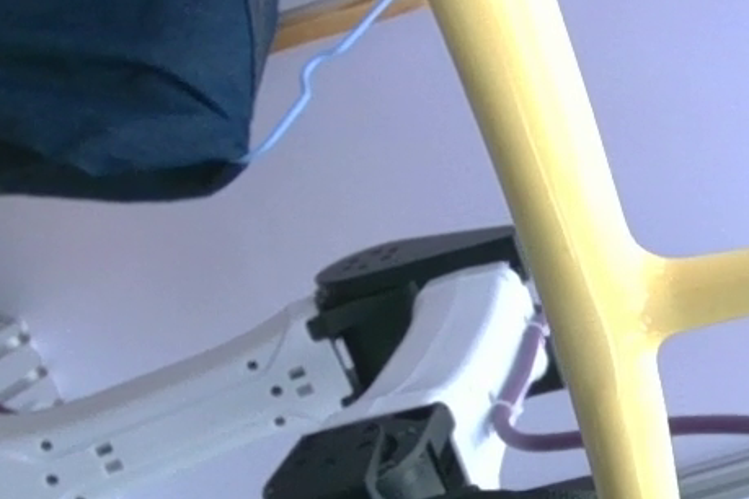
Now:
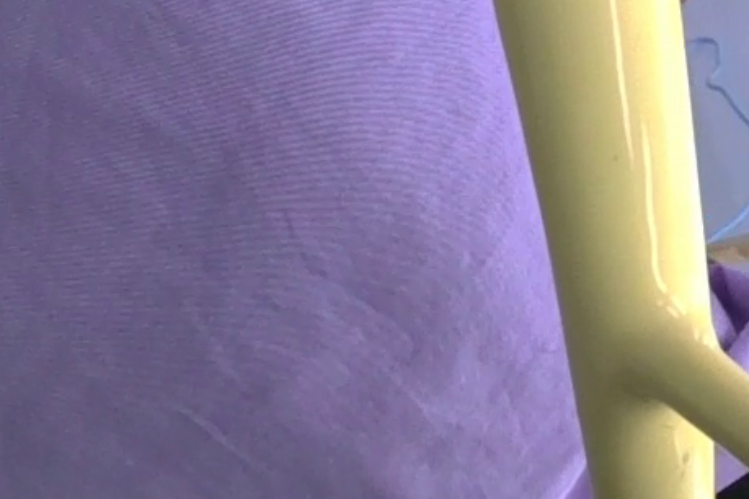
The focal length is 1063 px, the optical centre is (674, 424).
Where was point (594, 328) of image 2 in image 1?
moved
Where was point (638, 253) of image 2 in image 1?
moved
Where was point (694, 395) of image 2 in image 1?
moved
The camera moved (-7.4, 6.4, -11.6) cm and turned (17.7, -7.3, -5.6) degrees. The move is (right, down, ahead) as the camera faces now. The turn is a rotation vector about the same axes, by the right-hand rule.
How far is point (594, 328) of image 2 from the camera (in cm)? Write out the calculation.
In image 1: it moved, so can't triangulate
Estimated depth ≈ 8.3 cm
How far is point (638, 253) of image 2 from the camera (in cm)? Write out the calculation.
In image 1: it moved, so can't triangulate
Estimated depth ≈ 8.1 cm
